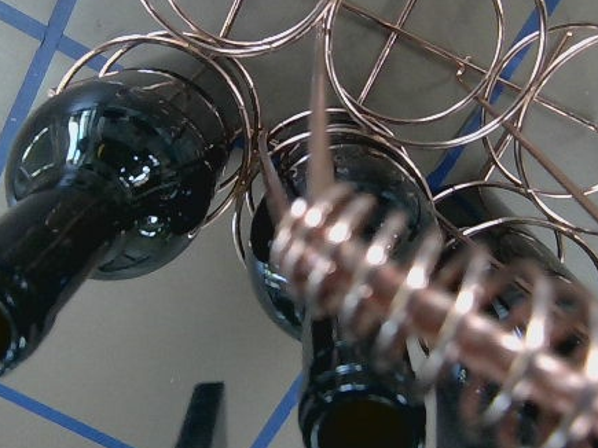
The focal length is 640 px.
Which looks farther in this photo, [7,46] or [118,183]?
[7,46]

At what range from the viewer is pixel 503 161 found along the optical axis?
37.5 centimetres

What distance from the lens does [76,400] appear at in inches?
17.53

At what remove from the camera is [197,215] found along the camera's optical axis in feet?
0.766

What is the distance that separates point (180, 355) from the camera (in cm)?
43.0

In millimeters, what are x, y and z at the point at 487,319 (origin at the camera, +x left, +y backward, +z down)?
(-35, -120, 18)

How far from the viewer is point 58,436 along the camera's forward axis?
0.456 m

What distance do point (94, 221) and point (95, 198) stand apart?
1.0cm

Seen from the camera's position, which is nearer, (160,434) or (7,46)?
(7,46)

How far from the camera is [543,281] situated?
20.2 centimetres

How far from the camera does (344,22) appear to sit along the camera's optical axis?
35.2 cm

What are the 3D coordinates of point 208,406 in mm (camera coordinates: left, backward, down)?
(20, -144, 40)

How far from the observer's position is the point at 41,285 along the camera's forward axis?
14.8 centimetres

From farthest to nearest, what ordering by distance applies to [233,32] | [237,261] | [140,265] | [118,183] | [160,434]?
[160,434], [237,261], [233,32], [140,265], [118,183]

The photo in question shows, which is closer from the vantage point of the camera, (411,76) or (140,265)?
(140,265)

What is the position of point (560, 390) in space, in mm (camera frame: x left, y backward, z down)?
(-44, -110, 28)

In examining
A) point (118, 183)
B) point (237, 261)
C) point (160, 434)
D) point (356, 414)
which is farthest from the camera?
point (160, 434)

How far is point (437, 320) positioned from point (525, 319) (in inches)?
1.16

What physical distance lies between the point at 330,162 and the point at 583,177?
21.2cm

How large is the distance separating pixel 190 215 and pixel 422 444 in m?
0.122

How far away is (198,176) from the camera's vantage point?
0.230 meters

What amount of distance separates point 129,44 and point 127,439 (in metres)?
0.274

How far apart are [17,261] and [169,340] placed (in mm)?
290
